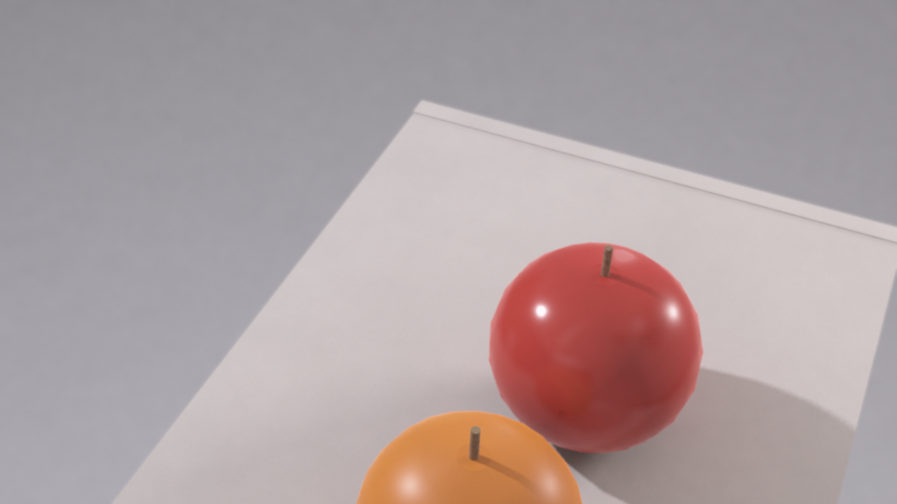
which of the spot at 12,499 and the spot at 570,212 does the camera see from farther away
=> I'd go with the spot at 12,499.
camera to the spot at 411,241 distance pls
Give it in m.
=> Roughly 0.48m.
For my depth test, please say which of the spot at 364,229 and the spot at 840,37 is the farther object.
=> Looks like the spot at 840,37.
how far is the spot at 570,212 from the spot at 12,499 in real life
Give it in m.
=> Roughly 1.54m in a straight line.
Determine the distance from the spot at 411,241 to the spot at 825,7. Give it in m.
=> About 2.62m.
Which one's nearer, the spot at 825,7 or the spot at 209,369?
=> That would be the spot at 209,369.
